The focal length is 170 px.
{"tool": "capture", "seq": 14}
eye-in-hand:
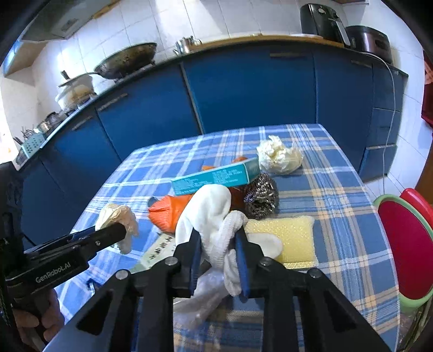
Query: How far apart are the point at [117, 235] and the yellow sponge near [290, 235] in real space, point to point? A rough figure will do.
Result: 17 centimeters.
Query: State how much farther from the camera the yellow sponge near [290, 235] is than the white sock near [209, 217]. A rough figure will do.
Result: 3 centimeters.
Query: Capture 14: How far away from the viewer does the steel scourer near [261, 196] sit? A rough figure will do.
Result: 17 centimeters.
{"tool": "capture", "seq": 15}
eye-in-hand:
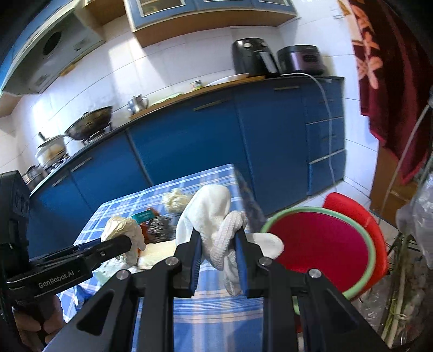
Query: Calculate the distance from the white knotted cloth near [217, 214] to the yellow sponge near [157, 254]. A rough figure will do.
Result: 20 centimeters.
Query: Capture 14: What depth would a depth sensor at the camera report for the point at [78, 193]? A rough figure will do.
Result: 75 centimeters.
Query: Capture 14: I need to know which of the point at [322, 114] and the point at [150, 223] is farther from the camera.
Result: The point at [322, 114].
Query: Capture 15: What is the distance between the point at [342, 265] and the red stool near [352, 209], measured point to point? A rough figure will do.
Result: 15 centimeters.
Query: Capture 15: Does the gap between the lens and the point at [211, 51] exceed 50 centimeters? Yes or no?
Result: Yes.
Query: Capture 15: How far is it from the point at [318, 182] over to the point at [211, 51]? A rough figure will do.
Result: 117 centimeters.
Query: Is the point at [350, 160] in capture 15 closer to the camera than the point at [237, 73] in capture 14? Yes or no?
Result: No.
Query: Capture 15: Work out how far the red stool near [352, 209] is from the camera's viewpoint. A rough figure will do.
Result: 30 centimeters.
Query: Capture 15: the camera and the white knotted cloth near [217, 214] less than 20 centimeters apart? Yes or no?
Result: Yes.
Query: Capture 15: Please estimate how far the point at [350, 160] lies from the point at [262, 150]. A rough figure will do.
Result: 76 centimeters.
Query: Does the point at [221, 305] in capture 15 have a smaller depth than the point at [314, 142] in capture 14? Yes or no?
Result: Yes.
